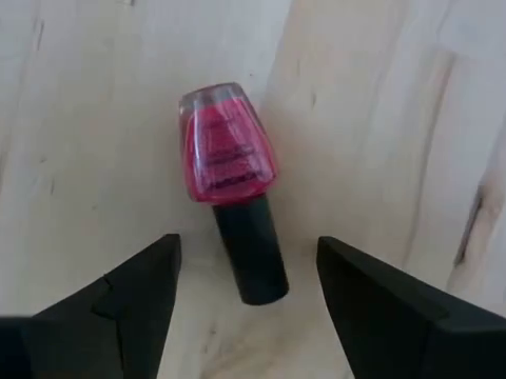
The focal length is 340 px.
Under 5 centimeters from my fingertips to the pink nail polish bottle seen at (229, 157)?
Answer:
Yes.
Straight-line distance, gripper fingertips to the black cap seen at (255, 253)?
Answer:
1.2 centimeters.
